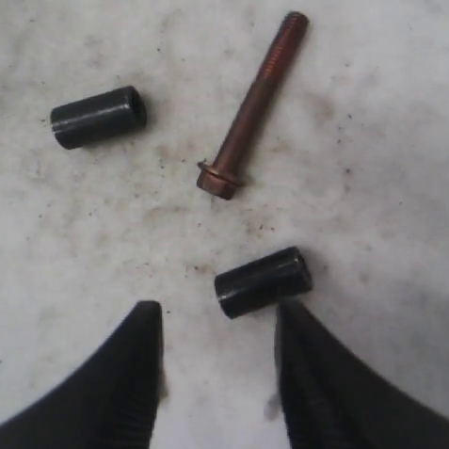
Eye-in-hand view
**Between the black sleeve at pixel (263,280) and the loose copper bolt at pixel (250,104), what's the distance? Measure in m. Leave out the unit.**
0.066

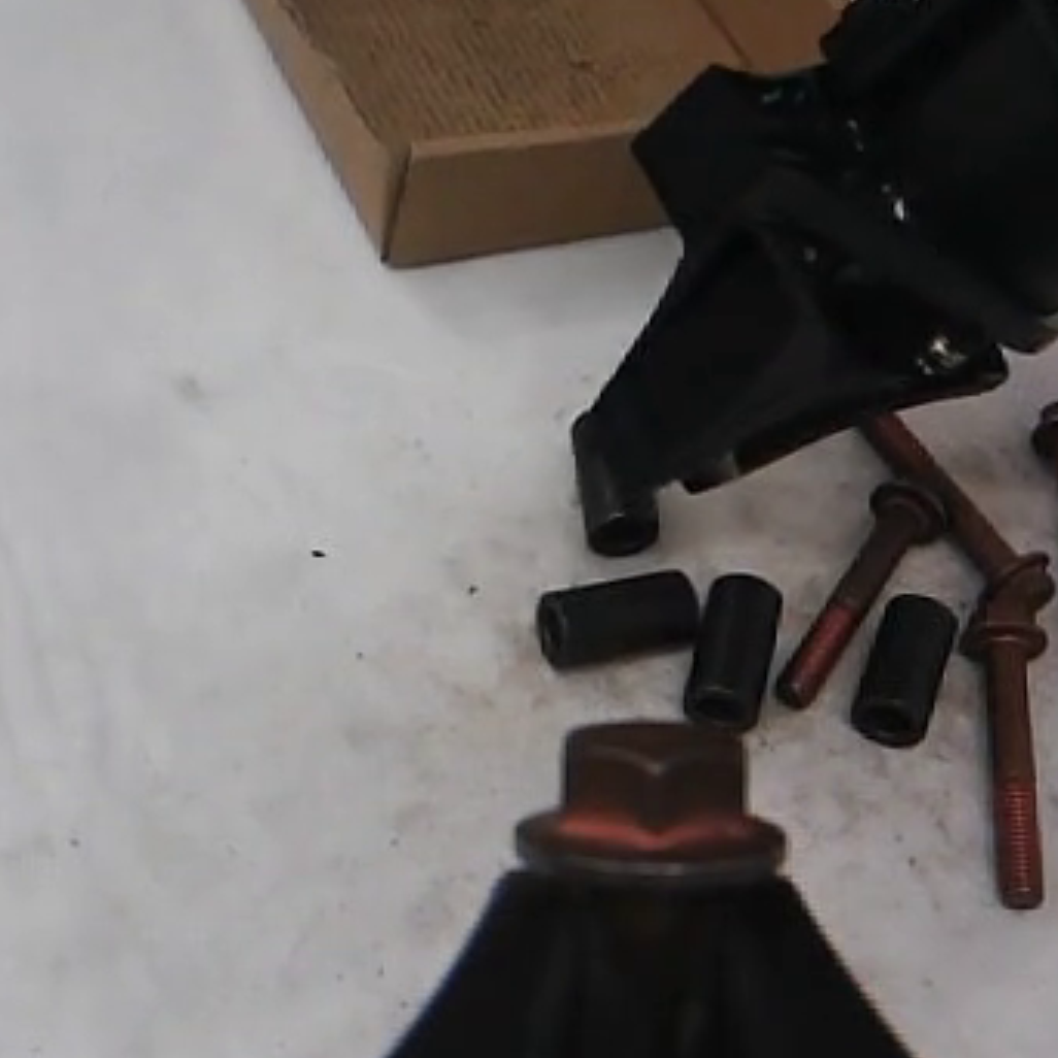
**Between the cardboard box at pixel (546,190) and the sleeves at pixel (617,623), what's the distance? Measure in m. Leave out the unit.**
0.131

